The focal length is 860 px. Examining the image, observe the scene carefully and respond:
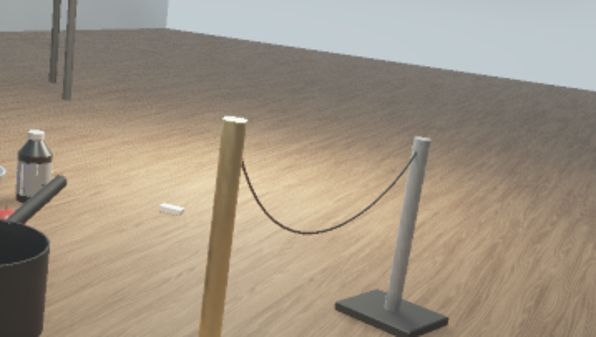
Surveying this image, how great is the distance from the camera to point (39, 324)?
1047mm

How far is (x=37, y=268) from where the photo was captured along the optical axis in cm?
101.2

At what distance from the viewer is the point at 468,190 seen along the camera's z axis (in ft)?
7.36

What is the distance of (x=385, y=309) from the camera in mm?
1288

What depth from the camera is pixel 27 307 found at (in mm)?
1009

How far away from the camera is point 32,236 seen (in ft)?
3.65

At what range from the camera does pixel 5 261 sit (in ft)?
3.73

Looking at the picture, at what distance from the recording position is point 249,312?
4.056 ft
